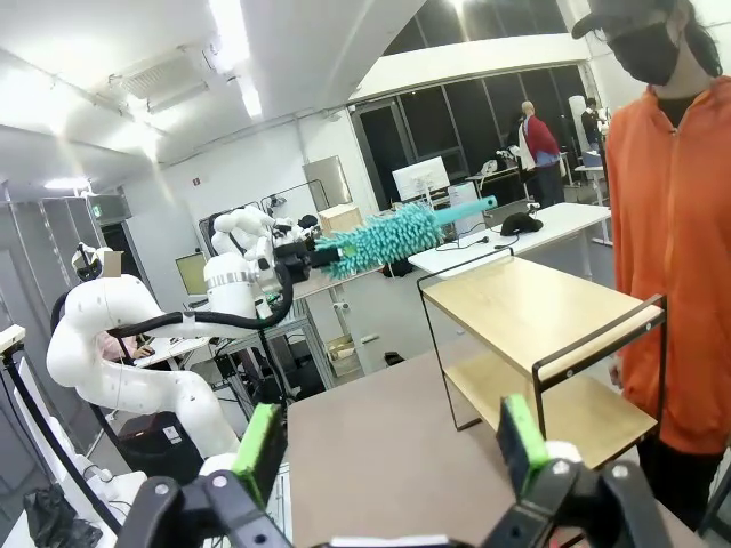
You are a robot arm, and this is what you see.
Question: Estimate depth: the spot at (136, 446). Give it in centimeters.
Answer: Depth: 201.1 centimeters.

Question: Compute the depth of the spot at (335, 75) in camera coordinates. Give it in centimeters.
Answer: Its depth is about 425.2 centimeters.

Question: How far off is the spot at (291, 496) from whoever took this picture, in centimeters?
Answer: Approximately 80.8 centimeters.

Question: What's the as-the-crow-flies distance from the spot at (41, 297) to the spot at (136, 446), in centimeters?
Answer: Approximately 211.4 centimeters.

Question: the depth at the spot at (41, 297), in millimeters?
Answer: Close to 3008 millimeters.

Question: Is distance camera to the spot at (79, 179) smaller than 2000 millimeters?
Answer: Nope.

